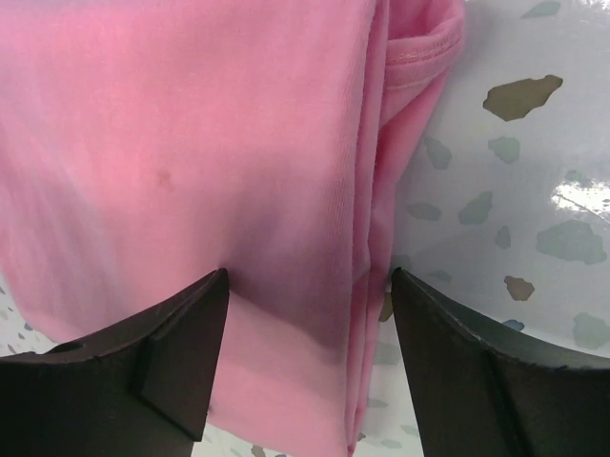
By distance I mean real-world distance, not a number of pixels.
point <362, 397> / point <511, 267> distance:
3.8 inches
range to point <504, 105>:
4.3 inches
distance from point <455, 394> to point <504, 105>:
3.3 inches
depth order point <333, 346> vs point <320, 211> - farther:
point <333, 346>
